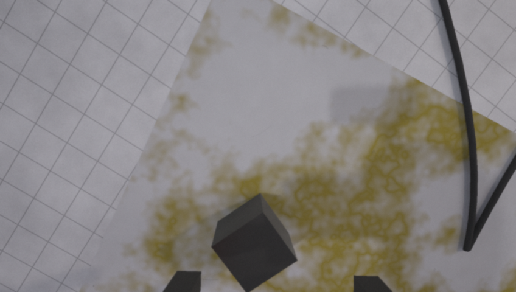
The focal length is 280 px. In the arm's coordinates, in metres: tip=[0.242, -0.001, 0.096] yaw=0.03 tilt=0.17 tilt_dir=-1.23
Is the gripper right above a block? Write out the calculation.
Block: at (253, 243)
Going straight down, the gripper lands at: (271, 247)
Error right in the picture ~ -0.012 m
Error up in the picture ~ 0.003 m
Picture right, in the arm's axes = (cos(yaw), sin(yaw)) = (cos(0.03), sin(0.03)) = (1.000, 0.030)
Picture up, in the arm's axes = (-sin(yaw), cos(yaw)) = (-0.030, 1.000)
Move = error right * picture right + error up * picture up = -0.012 * (1.000, 0.030) + 0.003 * (-0.030, 1.000) = (-0.012, 0.003) m
New position = tip + move = (0.242, -0.001) + (-0.012, 0.003) = (0.230, 0.002) m
Length of the move = sqrt((-0.012)**2 + 0.003**2) = 0.012 m
Lined up (within 0.02 m)? 0.012 < 0.02, so yes
